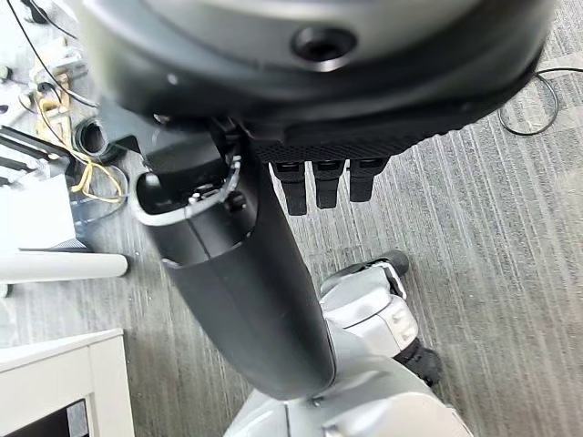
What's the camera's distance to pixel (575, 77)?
58.8 cm

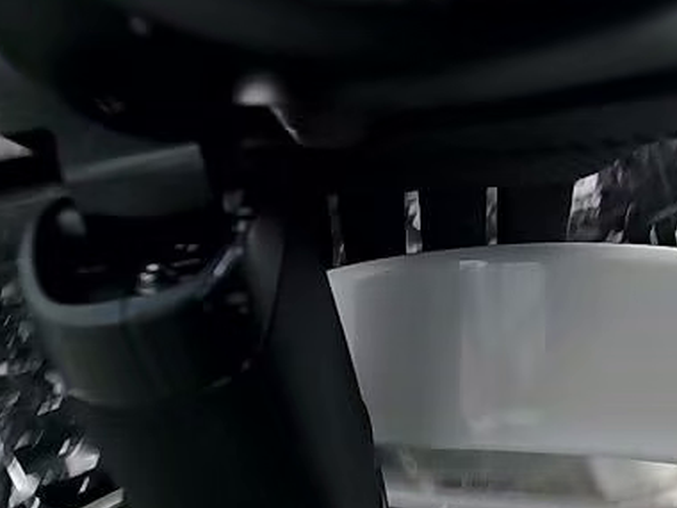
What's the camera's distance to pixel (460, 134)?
6.3 cm

